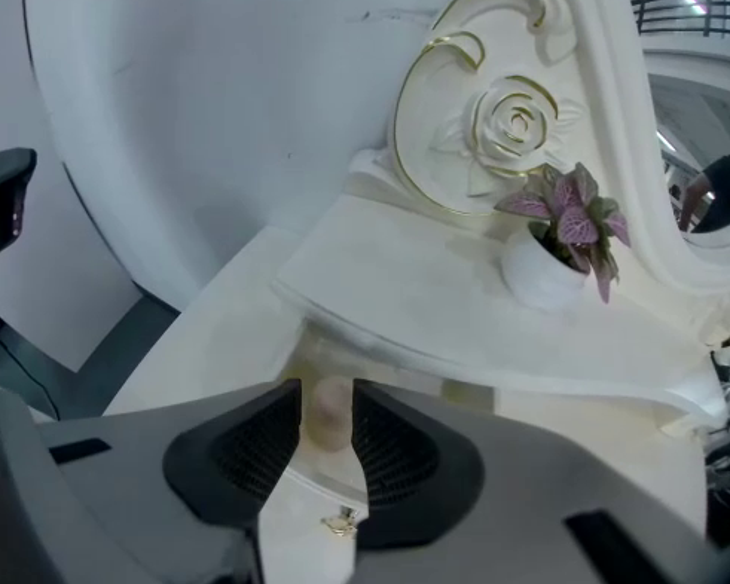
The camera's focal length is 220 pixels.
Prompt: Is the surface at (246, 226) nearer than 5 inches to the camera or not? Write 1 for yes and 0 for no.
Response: 0

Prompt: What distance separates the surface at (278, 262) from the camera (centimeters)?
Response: Its depth is about 26.5 centimeters.

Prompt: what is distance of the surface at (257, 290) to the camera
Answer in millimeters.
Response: 233 millimeters or so.

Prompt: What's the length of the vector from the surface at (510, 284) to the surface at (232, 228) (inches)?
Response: Estimated: 15.0 inches.

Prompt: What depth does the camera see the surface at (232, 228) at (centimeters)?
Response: It's 32.4 centimeters away.

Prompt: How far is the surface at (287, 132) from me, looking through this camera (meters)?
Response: Depth: 0.193 meters.

